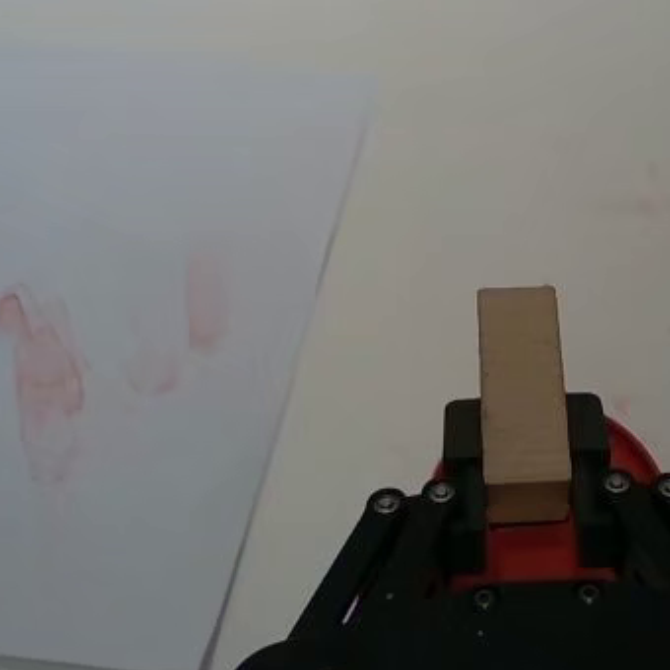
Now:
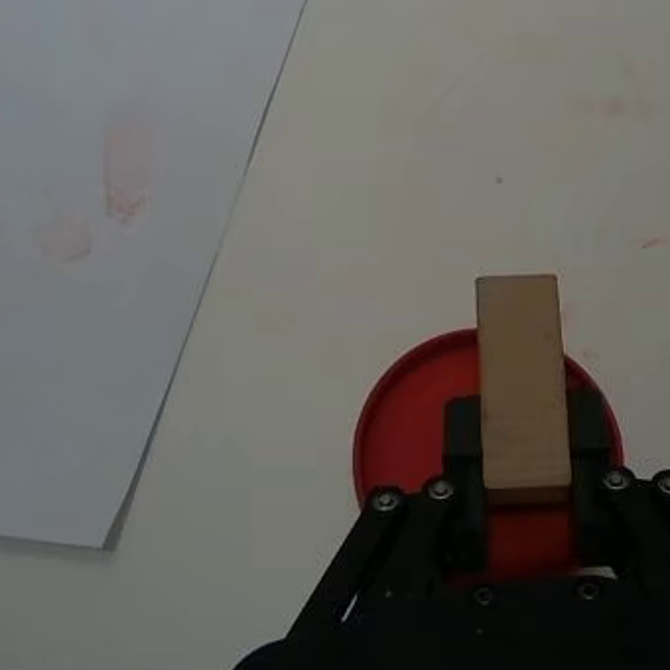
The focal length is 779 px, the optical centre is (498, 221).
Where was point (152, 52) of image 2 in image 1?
[216, 190]
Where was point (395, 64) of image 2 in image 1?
[437, 183]
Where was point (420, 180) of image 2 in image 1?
[473, 289]
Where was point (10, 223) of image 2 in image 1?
[100, 359]
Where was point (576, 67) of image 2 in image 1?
[603, 173]
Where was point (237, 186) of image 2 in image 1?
[305, 308]
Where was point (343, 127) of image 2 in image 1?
[397, 245]
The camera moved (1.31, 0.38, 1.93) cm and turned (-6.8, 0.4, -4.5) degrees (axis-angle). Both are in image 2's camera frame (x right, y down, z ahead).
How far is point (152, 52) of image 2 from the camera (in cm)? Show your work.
Same point in image 1: (216, 190)
Lens distortion: small
Corrected for the turn = (216, 190) rotated by (6.8, -0.4, 4.5) degrees = (213, 74)
Shift in x = 213 − 152 = 61 px
Pixels from centre = 213 − 498 = -285 px
Depth = (focal length × move right − pixels from centre × move ahead) / shift = (779 × 1.31 − (-285) × 1.93) / 61 = (1020.49 − (-550.05)) / 61 = 1570.54 / 61 = 25.7 cm
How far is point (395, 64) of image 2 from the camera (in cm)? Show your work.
Same point in image 1: (437, 183)
Lens distortion: small
Corrected for the turn = (437, 183) rotated by (6.8, -0.4, 4.5) degrees = (438, 84)
Shift in x = 438 − 395 = 43 px
Pixels from centre = 438 − 498 = -60 px
Depth = (focal length × move right − pixels from centre × move ahead) / shift = (779 × 1.31 − (-60) × 1.93) / 43 = (1020.49 − (-115.8)) / 43 = 1136.29 / 43 = 26.4 cm
